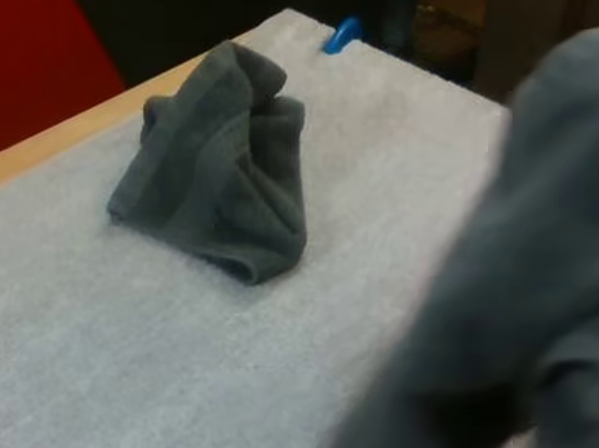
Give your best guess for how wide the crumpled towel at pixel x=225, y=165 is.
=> I'd put it at 11.1 cm.
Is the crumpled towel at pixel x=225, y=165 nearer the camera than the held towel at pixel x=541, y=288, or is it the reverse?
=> Should be the held towel.
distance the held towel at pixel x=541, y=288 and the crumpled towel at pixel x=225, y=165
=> Just about 33.7 cm.
